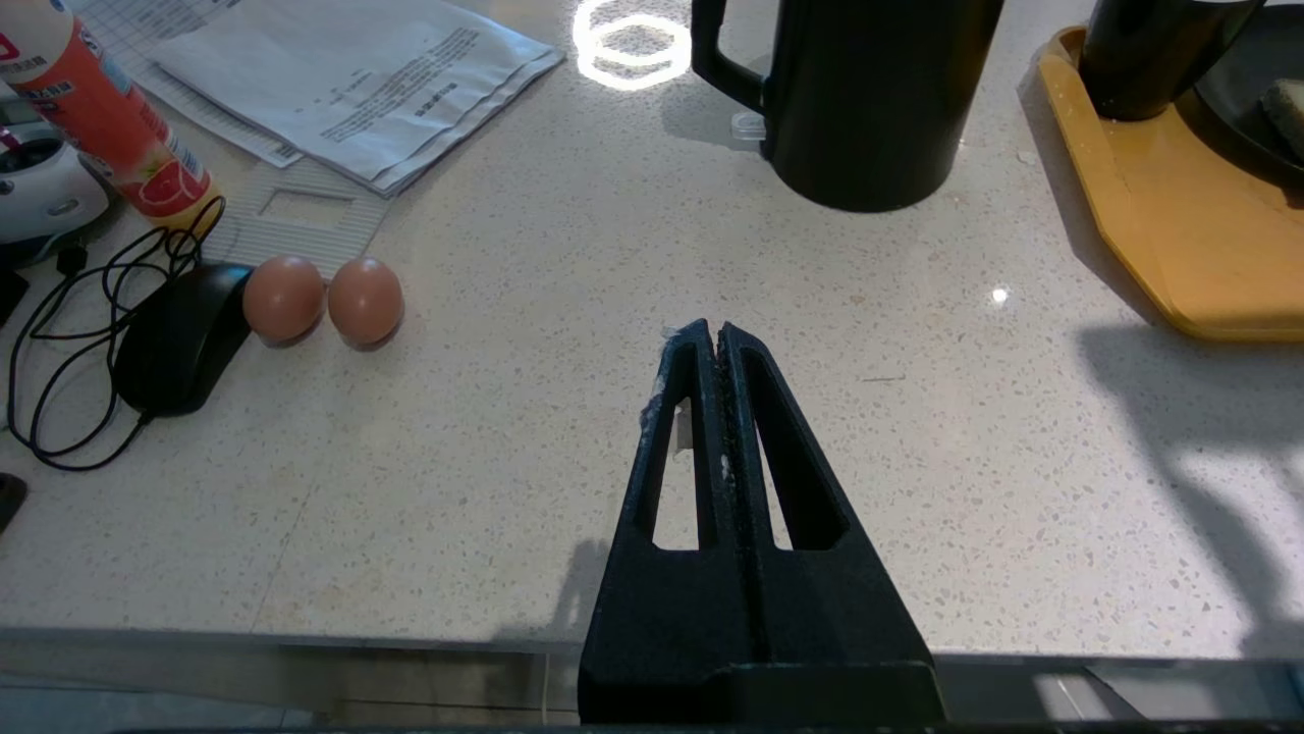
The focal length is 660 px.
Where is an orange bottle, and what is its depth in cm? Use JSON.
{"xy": [61, 72], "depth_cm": 37.6}
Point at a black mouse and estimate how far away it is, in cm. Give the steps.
Location: (187, 329)
Endpoints: (136, 409), (228, 265)
Apparent span = √((228 − 136)² + (409 − 265)²) = 171 px
Physical span ≈ 10.7 cm
Distance from the camera = focal length × physical span ÷ apparent span = 660 × 10.7 ÷ 171 = 41.3 cm
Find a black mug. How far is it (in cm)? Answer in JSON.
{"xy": [862, 98], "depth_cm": 39.2}
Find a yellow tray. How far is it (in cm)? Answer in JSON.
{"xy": [1202, 227], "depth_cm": 42.7}
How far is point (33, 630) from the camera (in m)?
0.346
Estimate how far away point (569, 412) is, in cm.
39.2
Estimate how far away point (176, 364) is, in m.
0.405
